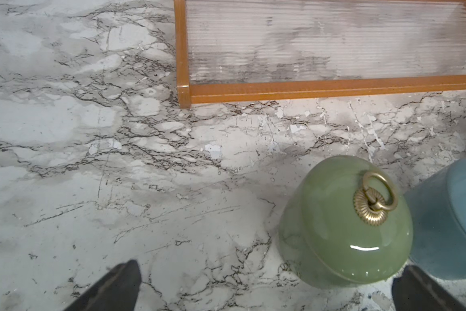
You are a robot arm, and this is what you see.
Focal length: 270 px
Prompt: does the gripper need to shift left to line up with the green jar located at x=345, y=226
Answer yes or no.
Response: No

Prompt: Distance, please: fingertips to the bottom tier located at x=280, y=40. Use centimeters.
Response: 29.5

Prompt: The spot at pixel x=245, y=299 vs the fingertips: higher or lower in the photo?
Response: Lower

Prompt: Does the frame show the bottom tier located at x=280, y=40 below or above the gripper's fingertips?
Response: Above

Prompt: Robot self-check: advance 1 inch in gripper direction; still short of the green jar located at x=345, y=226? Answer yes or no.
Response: Yes

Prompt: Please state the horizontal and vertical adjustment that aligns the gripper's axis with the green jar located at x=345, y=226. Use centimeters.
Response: right 4.7 / down 3.4

